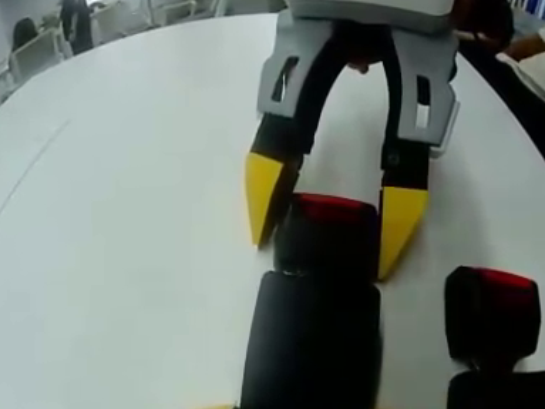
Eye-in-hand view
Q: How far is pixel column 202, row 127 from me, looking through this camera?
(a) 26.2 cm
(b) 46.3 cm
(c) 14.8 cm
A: (a)
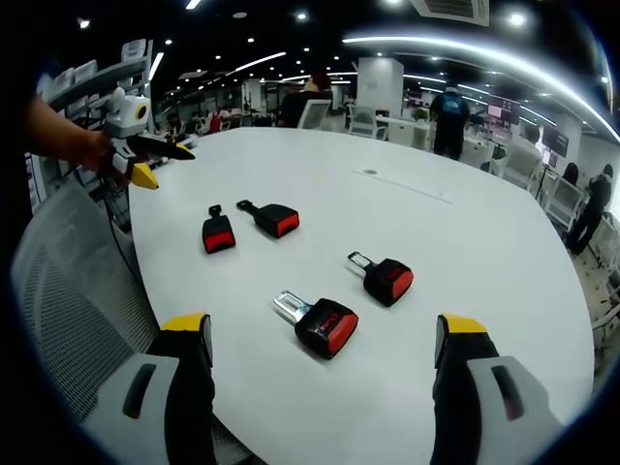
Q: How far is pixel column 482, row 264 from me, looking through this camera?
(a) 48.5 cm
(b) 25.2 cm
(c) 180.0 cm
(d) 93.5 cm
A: (b)
